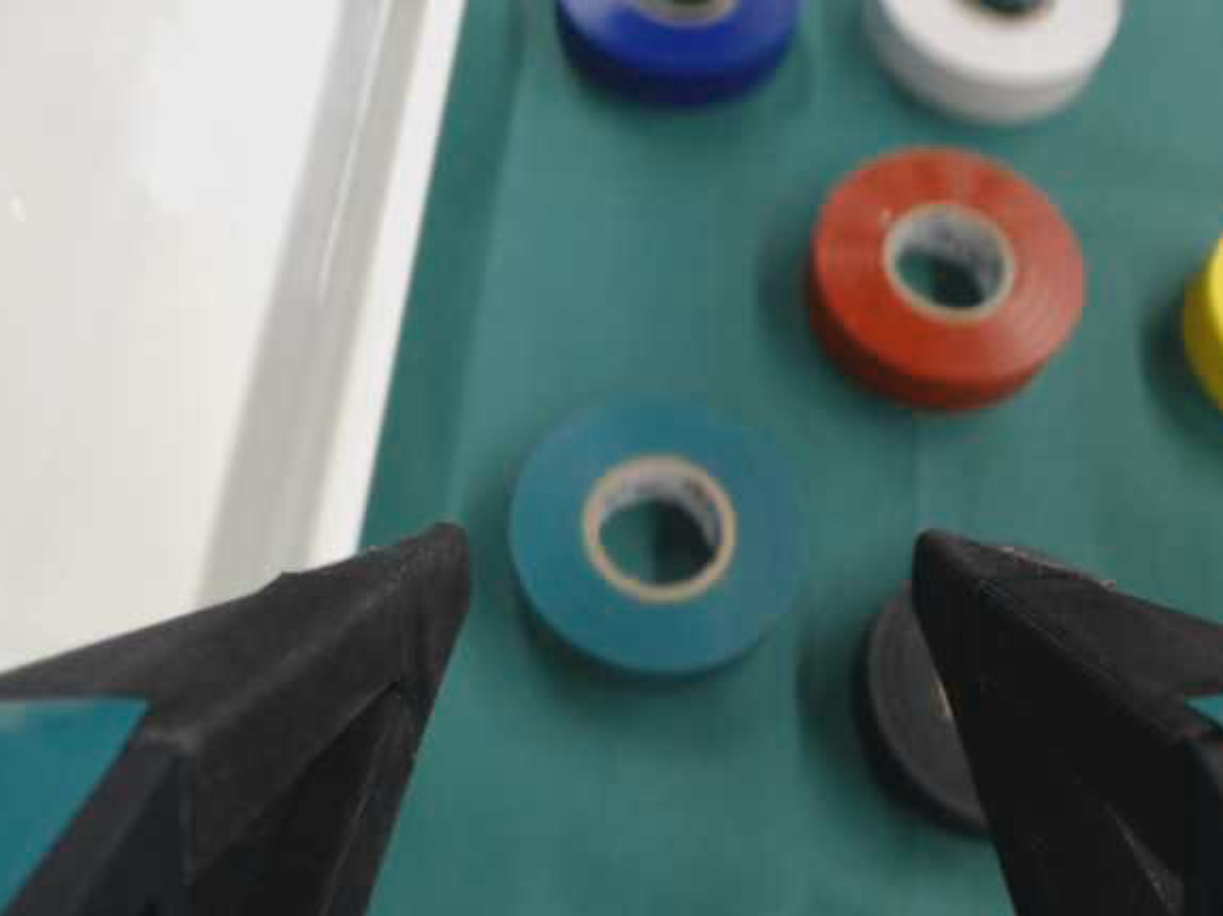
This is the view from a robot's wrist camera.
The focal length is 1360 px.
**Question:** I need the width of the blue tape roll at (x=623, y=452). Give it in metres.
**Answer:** 0.071 metres

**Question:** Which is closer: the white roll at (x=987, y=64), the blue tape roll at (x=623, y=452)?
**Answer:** The blue tape roll

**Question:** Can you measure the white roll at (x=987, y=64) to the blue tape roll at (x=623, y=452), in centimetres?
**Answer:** 16.9 centimetres

